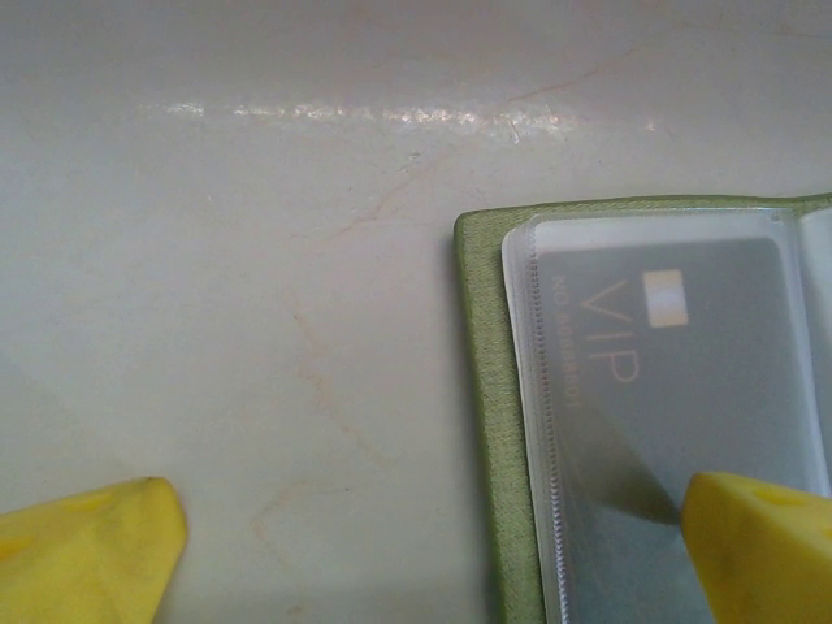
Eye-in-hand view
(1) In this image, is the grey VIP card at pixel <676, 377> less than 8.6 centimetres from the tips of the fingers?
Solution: Yes
